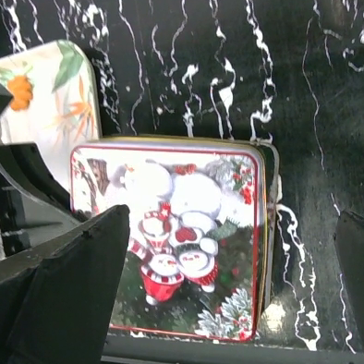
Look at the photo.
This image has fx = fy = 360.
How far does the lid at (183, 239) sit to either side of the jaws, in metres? 0.04 metres to the left.
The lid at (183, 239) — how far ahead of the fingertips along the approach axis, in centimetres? Approx. 7 centimetres.
